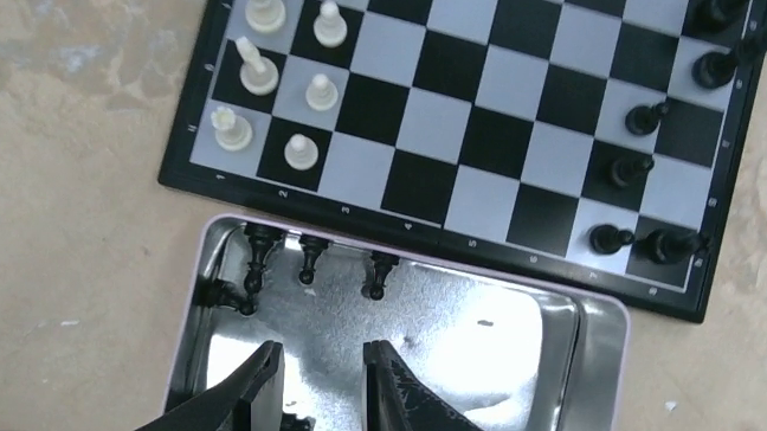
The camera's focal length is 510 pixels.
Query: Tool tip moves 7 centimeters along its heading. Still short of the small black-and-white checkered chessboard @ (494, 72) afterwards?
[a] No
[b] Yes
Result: [b] Yes
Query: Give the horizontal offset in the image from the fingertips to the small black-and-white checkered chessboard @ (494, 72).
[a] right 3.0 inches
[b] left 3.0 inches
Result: [a] right 3.0 inches
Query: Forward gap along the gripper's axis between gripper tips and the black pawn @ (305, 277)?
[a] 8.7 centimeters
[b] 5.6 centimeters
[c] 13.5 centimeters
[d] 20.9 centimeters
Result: [a] 8.7 centimeters
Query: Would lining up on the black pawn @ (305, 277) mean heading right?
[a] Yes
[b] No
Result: [b] No
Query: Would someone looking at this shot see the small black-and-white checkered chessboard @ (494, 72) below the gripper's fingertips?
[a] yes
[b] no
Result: [b] no
